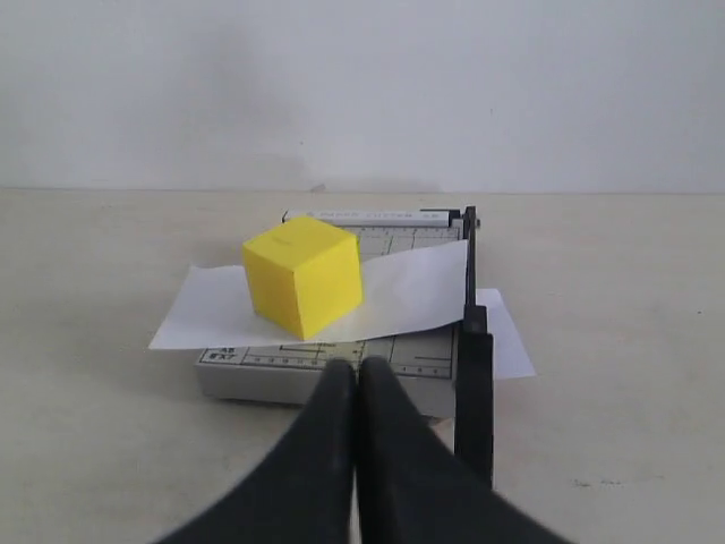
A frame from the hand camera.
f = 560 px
Question: How wide do my fingers need to spread to hold the yellow cube located at [300, 265] in millimeters?
Answer: ~91 millimetres

Question: What depth does the camera see the white paper located at [414, 288] at in millimeters?
Answer: ~435 millimetres

